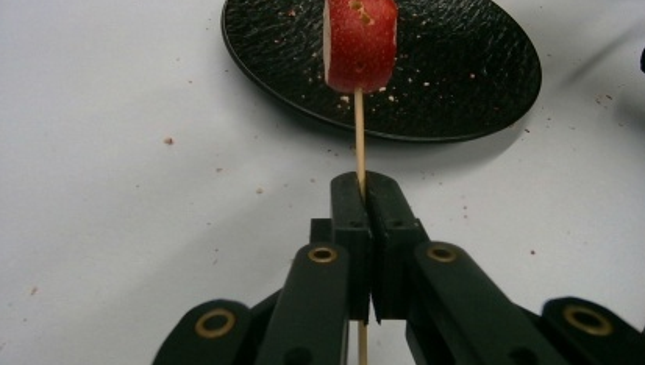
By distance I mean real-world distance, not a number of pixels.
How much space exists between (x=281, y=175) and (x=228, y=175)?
0.026 metres

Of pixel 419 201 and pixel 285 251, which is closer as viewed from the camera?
pixel 285 251

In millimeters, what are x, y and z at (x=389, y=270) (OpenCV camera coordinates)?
(15, 19, 75)

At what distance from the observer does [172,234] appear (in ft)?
0.483

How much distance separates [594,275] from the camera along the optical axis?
15.8 cm

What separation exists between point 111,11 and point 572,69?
344 mm

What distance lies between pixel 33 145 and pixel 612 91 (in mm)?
371

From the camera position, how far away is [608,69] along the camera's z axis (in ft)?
0.873

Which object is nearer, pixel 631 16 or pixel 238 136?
pixel 238 136

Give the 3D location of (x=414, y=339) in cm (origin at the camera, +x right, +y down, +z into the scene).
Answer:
(2.0, 3.4, 7.3)

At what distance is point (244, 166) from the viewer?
172 mm

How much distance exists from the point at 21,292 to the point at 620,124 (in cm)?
34.1

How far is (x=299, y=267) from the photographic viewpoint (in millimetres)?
68

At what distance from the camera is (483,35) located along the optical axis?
0.245 meters

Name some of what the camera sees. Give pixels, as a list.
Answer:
- thin wooden skewer (358, 134)

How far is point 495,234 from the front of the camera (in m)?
0.165

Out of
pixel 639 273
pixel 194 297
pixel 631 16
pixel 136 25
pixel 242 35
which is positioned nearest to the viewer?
pixel 194 297

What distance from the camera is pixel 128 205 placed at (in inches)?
6.01
